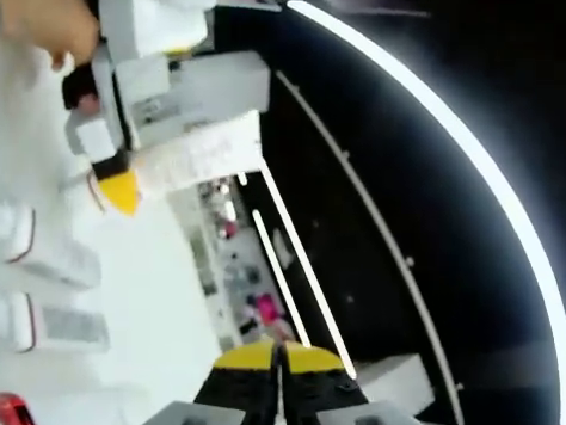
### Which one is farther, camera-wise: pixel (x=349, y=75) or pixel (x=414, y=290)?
Given pixel (x=349, y=75) and pixel (x=414, y=290), the farther one from the lens is pixel (x=349, y=75).

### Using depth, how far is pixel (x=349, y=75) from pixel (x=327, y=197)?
The real-world distance between pixel (x=349, y=75) and pixel (x=327, y=197) is approximately 6.4 feet.

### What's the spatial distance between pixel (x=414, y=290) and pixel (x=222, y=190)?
Pixel (x=414, y=290) and pixel (x=222, y=190) are 14.2 feet apart.

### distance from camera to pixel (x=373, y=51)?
Pixel (x=373, y=51) lies at roughly 6.0 feet from the camera.

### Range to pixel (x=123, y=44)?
Looking through the camera, pixel (x=123, y=44) is about 0.3 feet away.

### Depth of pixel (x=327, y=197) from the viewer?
In camera coordinates, pixel (x=327, y=197) has a depth of 13.4 feet.

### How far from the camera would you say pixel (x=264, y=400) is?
Pixel (x=264, y=400) sits 0.2 feet from the camera.

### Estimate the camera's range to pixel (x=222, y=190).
Pixel (x=222, y=190) has a depth from the camera of 17.8 feet.

